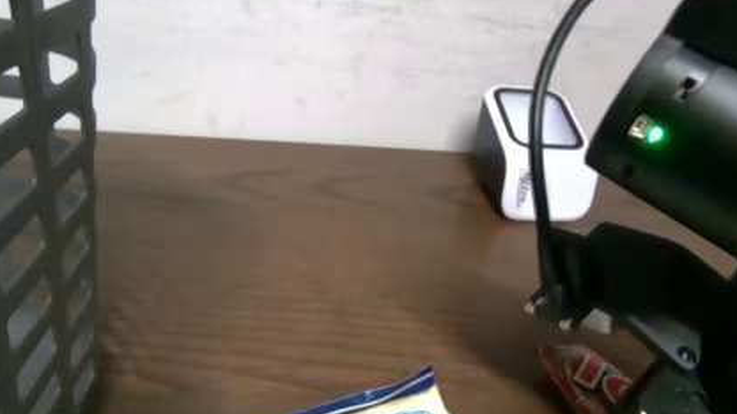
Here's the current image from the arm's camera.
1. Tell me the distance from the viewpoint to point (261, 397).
0.306 m
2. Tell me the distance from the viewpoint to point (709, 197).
0.168 m
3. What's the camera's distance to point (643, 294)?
0.238 m
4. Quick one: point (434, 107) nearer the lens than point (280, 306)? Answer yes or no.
No
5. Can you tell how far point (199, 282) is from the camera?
0.384 m
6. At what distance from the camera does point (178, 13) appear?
0.522 m
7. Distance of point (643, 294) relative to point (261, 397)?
0.198 m
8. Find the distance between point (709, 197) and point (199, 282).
0.309 m
